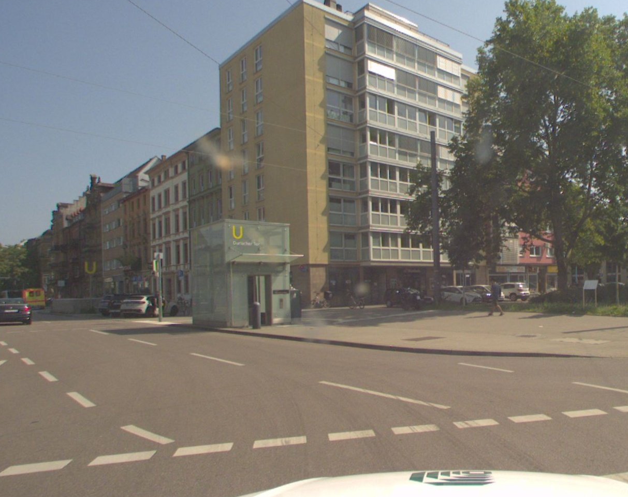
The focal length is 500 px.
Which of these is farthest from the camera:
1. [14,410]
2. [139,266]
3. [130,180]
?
[130,180]

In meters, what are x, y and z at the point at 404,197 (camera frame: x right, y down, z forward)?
(7.58, -4.14, 41.25)

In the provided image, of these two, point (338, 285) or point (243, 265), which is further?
point (338, 285)

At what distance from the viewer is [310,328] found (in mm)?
18685

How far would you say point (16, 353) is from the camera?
1456 cm

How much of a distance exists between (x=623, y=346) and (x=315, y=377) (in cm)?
733

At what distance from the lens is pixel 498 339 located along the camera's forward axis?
12.5 m

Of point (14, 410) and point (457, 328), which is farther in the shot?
point (457, 328)

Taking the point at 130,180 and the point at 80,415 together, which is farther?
the point at 130,180

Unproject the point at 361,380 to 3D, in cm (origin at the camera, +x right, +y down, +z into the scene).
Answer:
(77, 206, 795)

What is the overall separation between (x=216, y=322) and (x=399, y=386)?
49.4 feet

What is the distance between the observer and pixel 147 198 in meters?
72.1

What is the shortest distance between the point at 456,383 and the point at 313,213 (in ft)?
104

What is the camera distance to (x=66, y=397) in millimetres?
8195

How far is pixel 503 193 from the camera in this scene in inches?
1367

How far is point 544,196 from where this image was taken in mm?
32714

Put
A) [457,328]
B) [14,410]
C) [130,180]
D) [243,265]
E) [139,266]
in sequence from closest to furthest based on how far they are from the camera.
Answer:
[14,410] < [457,328] < [243,265] < [139,266] < [130,180]

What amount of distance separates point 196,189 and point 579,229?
39.5m

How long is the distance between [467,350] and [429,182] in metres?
25.1

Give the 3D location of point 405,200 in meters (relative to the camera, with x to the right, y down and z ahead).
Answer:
(7.70, -3.98, 41.47)

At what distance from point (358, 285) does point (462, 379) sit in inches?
1287

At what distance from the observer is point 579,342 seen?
11.1 metres

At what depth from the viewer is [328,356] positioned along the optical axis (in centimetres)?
1125
